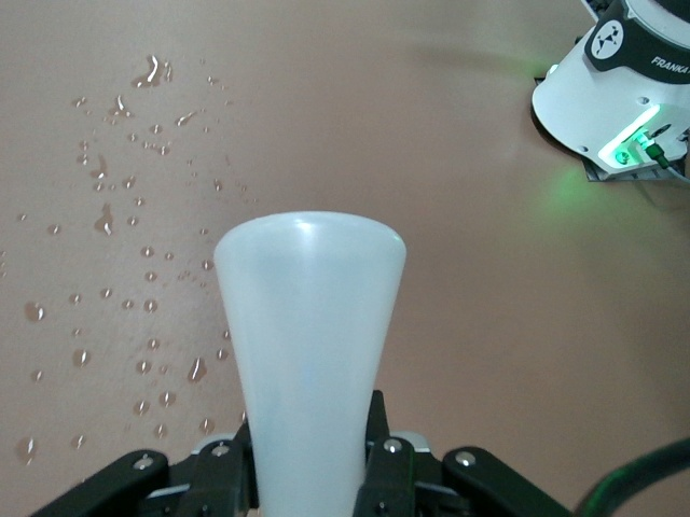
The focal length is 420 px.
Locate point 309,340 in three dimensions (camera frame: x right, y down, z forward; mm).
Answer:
(-10, 22, 115)

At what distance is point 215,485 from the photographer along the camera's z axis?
0.097 m

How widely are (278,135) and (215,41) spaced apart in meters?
0.158

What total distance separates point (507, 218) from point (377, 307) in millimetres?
377

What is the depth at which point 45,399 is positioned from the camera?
0.935ft

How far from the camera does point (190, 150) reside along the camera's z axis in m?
0.409

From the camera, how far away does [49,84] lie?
16.09 inches

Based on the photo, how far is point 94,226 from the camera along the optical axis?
350 millimetres

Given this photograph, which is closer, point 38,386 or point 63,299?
point 38,386

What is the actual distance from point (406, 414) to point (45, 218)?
0.340m

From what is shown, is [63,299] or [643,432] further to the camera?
[643,432]

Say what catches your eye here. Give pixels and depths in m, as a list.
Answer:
- bottle (311, 312): 0.116 m

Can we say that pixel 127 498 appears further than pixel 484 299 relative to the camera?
No

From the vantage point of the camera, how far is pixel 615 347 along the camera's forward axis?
0.407 meters

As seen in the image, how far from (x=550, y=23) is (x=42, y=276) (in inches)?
30.85

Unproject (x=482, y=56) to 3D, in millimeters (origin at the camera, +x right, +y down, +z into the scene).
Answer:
(193, -291, 592)

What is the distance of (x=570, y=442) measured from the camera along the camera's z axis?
13.87 inches

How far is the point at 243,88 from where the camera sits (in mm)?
462
